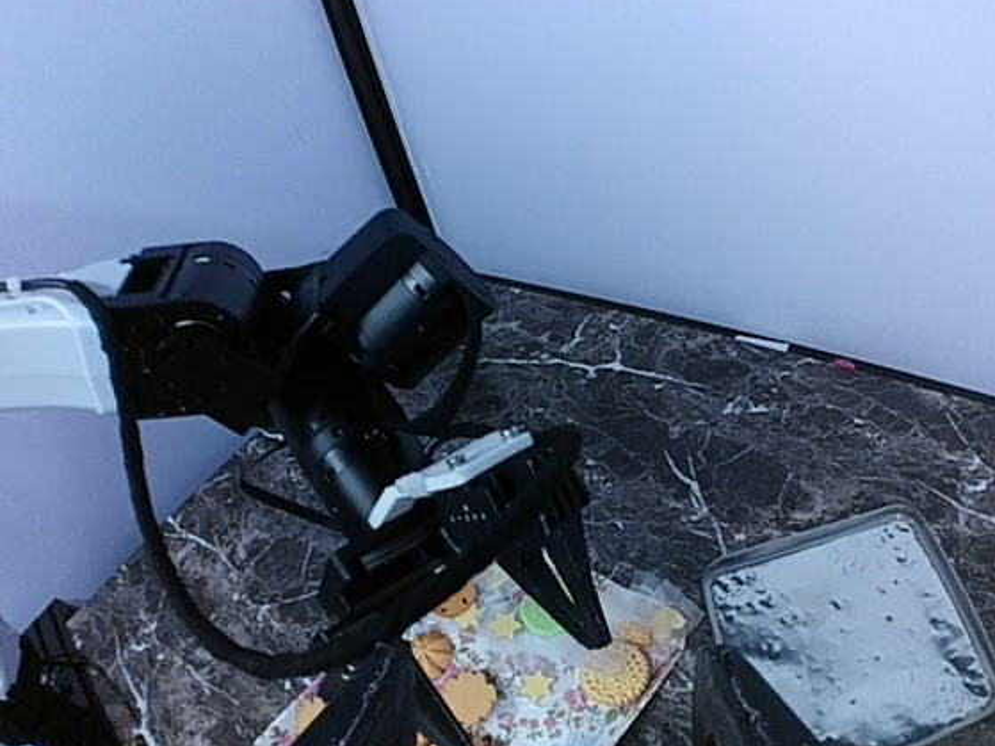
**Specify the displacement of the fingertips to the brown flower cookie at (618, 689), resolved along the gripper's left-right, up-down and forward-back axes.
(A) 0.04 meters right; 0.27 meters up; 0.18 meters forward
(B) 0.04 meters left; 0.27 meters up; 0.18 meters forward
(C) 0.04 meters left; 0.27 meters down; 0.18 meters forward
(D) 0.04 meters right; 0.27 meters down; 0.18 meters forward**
D

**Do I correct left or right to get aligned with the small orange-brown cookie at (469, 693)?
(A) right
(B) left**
B

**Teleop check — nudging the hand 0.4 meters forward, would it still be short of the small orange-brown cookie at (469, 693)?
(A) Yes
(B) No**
B

